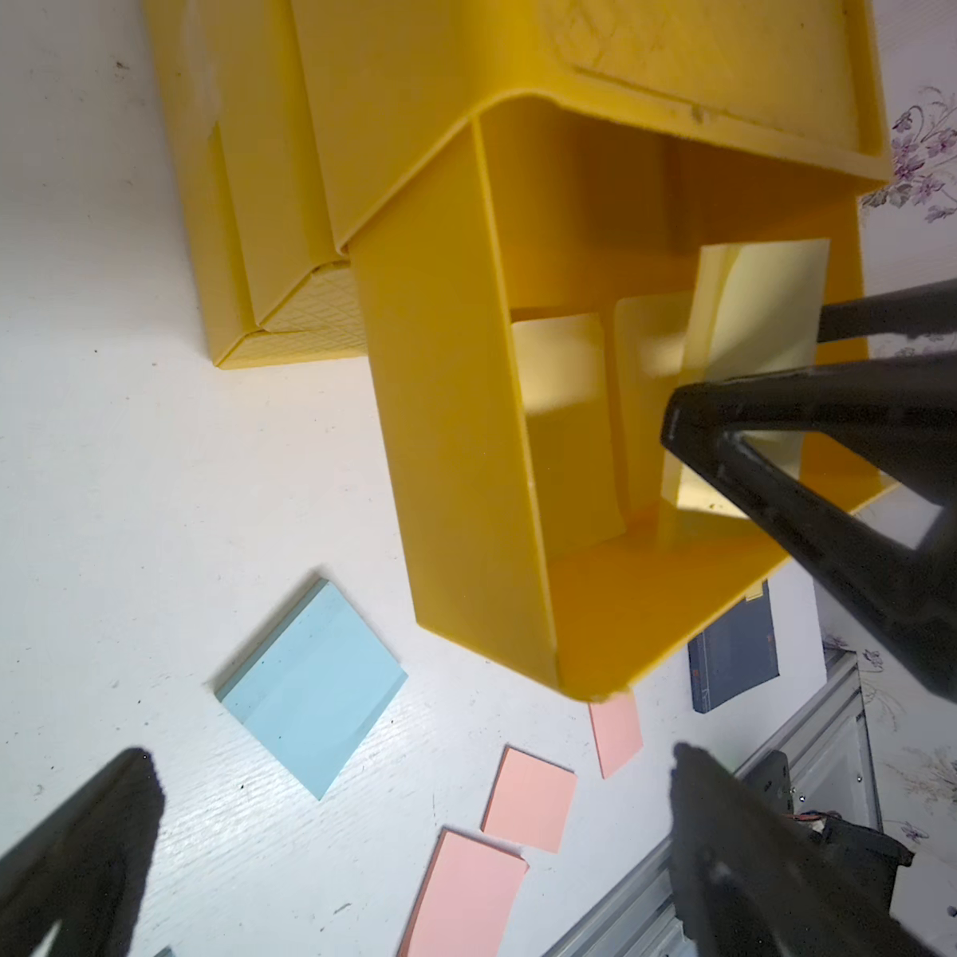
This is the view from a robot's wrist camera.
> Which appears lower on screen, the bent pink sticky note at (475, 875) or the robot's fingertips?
the bent pink sticky note at (475, 875)
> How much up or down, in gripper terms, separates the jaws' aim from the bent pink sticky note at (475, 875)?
down 29.0 cm
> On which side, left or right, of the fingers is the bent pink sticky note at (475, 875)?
right
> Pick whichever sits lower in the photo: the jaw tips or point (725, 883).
point (725, 883)
